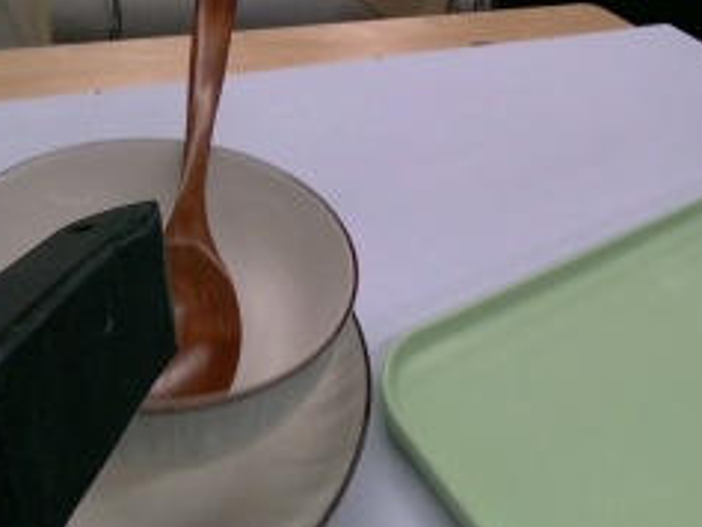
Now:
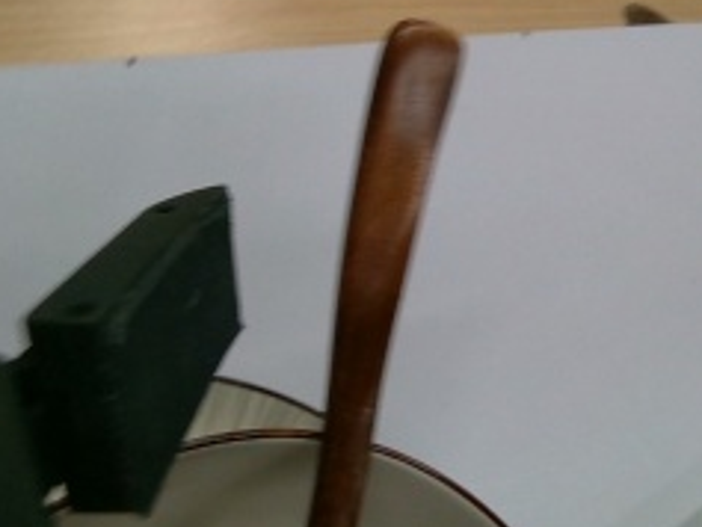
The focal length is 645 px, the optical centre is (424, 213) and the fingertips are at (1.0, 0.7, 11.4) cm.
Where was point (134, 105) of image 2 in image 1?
[101, 111]
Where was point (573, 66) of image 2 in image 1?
[418, 70]
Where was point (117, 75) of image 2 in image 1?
[89, 99]
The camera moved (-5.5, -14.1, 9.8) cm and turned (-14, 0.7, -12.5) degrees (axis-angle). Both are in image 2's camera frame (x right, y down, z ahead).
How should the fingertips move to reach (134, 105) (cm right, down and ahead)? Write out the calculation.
Same point in image 1: (101, 111)
Lens distortion: small
Without the rotation = (101, 111) rotated by (14, -0.7, 12.5) degrees = (113, -138)
Disparity in y = -138 - 105 = -243 px
Pixels from centre = -138 - 213 = -351 px
Depth = (focal length × move down - pixels from centre × move ahead) / disparity = (645 × (-14.1) - (-351) × 9.8) / (-243) = (-9094.5 - (-3439.8)) / (-243) = -5654.7 / (-243) = 23.3 cm
Right of the camera = (x - centre x) × depth / focal length = (134 - 424) × 23.3 / 645 = -10.5 cm
Down from the camera = (y - centre y) × depth / focal length = (105 - 213) × 23.3 / 645 = -3.9 cm
Offset = (right, down, depth) - fingertips = (-10.5, -3.9, 23.3) - (1.0, 0.7, 11.4) = (-11.5, -4.6, 11.9) cm
Would the fingertips close on that exact spot? no
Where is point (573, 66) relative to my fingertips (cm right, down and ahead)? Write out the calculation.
Same point in image 1: (418, 70)
Lens distortion: small
Without the rotation = (418, 70) rotated by (14, -0.7, 12.5) degrees = (461, -106)
Disparity in y = -106 - 66 = -172 px
Pixels from centre = -106 - 213 = -319 px
Depth = (focal length × move down - pixels from centre × move ahead) / disparity = (645 × (-14.1) - (-319) × 9.8) / (-172) = (-9094.5 - (-3126.2)) / (-172) = -5968.3 / (-172) = 34.7 cm
Right of the camera = (x - centre x) × depth / focal length = (573 - 424) × 34.7 / 645 = 8.0 cm
Down from the camera = (y - centre y) × depth / focal length = (66 - 213) × 34.7 / 645 = -7.9 cm
Offset = (right, down, depth) - fingertips = (8.0, -7.9, 34.7) - (1.0, 0.7, 11.4) = (7.0, -8.6, 23.3) cm
Would the fingertips close on that exact spot? no
